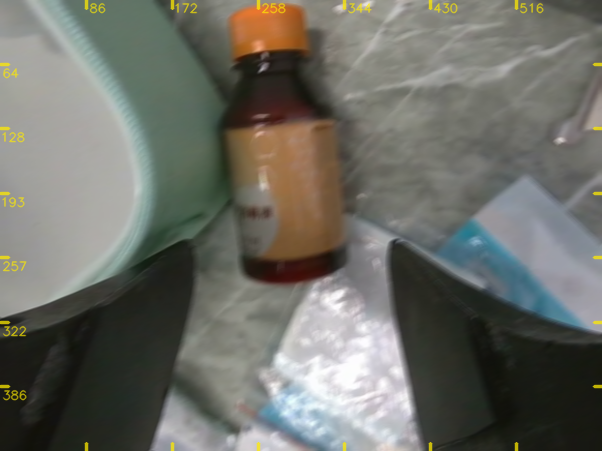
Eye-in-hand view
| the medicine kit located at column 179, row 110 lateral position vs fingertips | left: 0.036 m |
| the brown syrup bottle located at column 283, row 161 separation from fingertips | 0.033 m |
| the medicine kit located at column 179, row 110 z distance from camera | 0.131 m |
